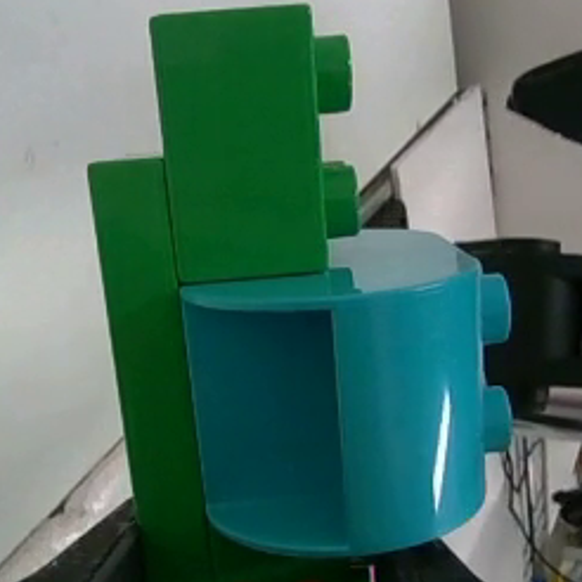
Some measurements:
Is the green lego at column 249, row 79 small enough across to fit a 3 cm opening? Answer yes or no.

yes

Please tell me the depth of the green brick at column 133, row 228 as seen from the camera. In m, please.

Maybe 0.11 m.

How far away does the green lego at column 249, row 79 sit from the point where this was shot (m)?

I'd say 0.11 m.

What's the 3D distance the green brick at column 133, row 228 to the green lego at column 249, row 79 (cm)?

Best guess: 2 cm.

